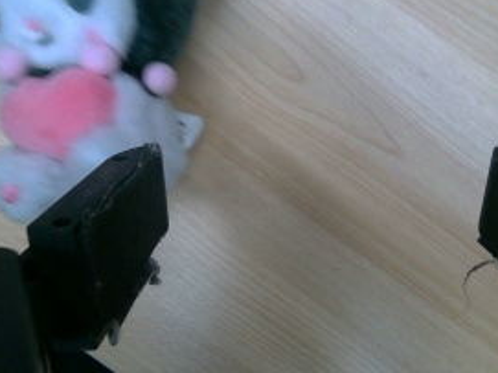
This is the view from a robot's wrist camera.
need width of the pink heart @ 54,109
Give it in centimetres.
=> About 2.9 cm, judging by the image.
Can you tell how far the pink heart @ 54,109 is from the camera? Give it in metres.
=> I'd say 0.107 m.
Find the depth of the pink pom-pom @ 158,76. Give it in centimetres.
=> 12.4 cm from the camera.
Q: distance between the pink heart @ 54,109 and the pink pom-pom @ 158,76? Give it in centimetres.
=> 3.1 cm
